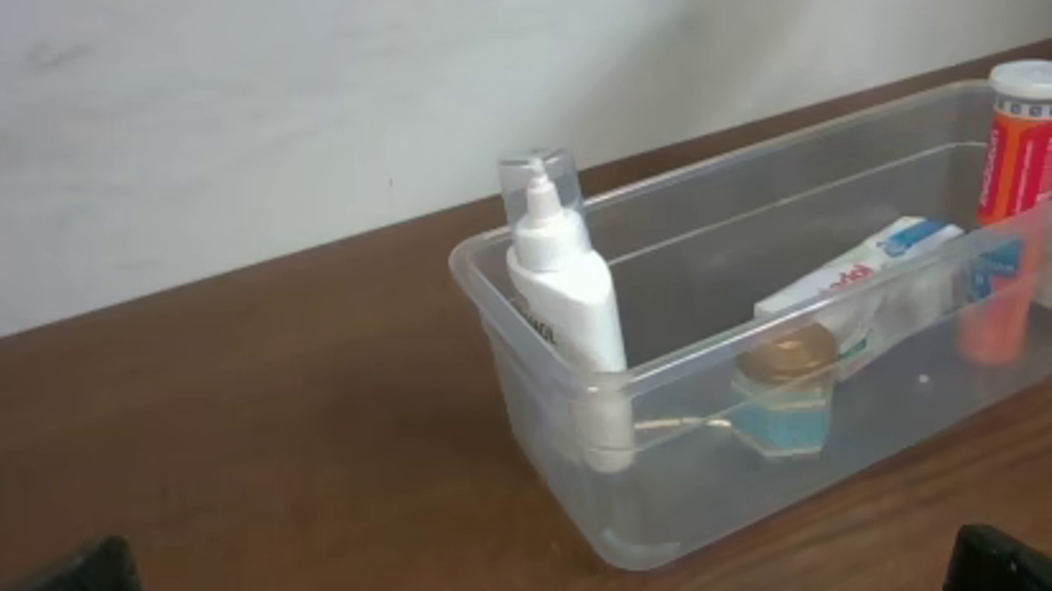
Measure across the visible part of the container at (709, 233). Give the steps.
Physical size: about 16.2 cm
Opposite edges: (808, 129), (913, 445)
Apparent size = sqrt((913 - 808)^2 + (445 - 129)^2) = 333 px
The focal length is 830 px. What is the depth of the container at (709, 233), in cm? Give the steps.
Distance from the camera = focal length * physical size / apparent size = 830 * 16.2 / 333 = 40.4 cm
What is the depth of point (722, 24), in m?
0.688
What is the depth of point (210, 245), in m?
0.600
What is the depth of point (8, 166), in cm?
53.1
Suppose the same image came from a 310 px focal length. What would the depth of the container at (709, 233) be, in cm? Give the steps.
Distance from the camera = focal length * physical size / apparent size = 310 * 16.2 / 333 = 15.1 cm
